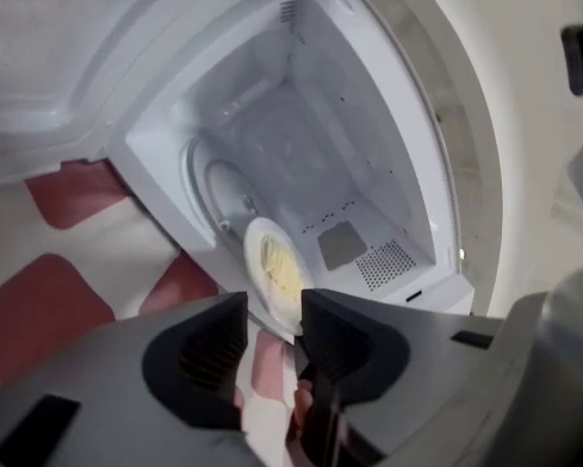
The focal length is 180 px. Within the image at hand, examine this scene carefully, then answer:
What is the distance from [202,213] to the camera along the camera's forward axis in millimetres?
142

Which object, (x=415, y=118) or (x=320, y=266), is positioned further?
(x=320, y=266)

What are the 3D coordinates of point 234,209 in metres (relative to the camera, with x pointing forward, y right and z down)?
(0.200, -0.066, -0.028)

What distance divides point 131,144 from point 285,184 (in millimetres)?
301

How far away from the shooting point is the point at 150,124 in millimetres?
102

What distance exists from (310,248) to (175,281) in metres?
0.25

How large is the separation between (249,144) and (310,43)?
236 millimetres

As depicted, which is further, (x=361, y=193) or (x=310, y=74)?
(x=361, y=193)

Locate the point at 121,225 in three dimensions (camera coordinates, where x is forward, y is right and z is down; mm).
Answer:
(108, -136, -1)

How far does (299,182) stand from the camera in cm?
37.1

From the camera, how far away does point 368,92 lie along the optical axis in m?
0.10

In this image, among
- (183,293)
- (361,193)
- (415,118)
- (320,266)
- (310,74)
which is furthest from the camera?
(361,193)

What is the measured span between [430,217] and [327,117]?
0.23 meters

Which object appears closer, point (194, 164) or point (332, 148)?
point (194, 164)

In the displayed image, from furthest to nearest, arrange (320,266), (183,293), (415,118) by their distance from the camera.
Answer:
1. (320,266)
2. (183,293)
3. (415,118)

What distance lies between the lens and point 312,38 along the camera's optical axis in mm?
99

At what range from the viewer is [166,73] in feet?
0.23

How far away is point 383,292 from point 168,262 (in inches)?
9.12

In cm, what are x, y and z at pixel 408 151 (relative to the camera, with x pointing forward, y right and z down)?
(11.6, 9.0, -5.7)

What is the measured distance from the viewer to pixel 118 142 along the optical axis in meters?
0.09

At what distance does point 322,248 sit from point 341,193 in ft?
0.46

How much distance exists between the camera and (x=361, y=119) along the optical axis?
19.5 centimetres

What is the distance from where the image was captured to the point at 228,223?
174mm
